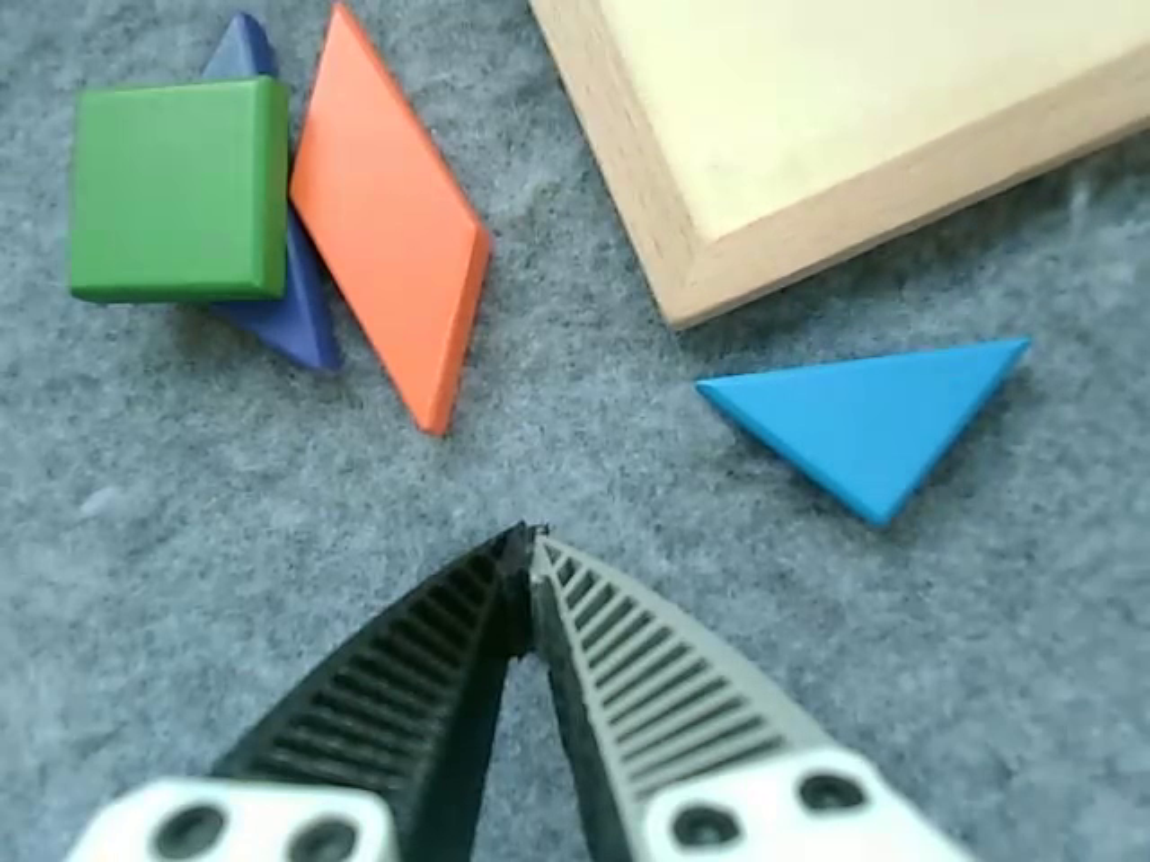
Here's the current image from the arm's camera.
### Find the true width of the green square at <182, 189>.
Maybe 3.5 centimeters.

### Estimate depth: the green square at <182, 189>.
That's 12.7 centimeters.

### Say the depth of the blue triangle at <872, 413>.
The camera is 11.2 centimeters from the blue triangle at <872, 413>.

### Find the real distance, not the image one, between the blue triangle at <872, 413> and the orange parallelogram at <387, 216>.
About 7.9 centimeters, straight-line.

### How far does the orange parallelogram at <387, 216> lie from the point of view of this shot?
Roughly 12.9 centimeters.

